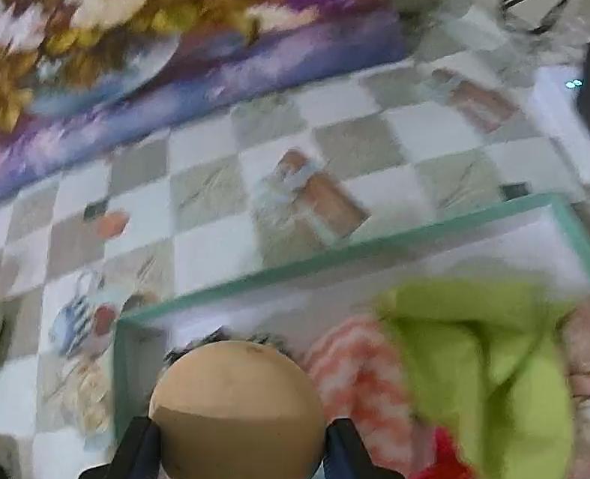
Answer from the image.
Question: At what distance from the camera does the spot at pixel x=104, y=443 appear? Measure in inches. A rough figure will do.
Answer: about 10 inches

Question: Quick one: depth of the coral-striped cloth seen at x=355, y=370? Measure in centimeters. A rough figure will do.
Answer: about 22 centimeters

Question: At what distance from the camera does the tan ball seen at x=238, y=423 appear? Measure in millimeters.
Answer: about 107 millimeters

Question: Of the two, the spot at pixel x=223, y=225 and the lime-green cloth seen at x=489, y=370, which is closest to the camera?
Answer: the lime-green cloth seen at x=489, y=370

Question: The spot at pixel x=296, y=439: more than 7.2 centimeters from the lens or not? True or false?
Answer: true

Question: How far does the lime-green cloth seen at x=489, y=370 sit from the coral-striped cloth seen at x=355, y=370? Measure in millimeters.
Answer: about 71 millimeters

